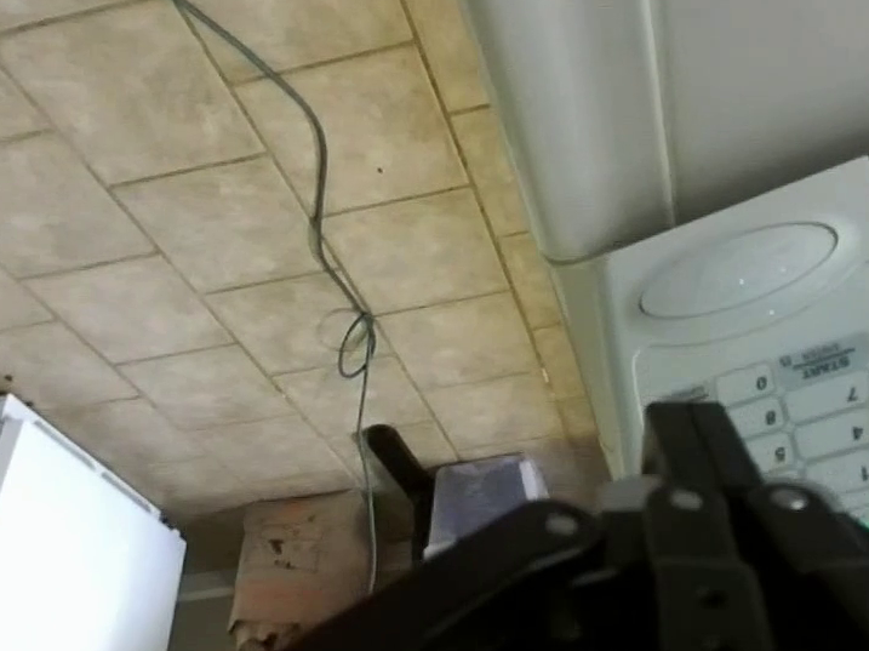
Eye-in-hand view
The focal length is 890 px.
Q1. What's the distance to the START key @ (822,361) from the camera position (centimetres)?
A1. 25.6 cm

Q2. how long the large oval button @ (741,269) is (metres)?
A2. 0.063 m

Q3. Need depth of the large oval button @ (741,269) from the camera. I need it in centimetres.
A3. 28.0 cm

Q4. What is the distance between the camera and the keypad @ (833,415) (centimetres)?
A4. 24.8 cm

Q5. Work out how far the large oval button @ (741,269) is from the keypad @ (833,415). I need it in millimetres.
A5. 58 mm

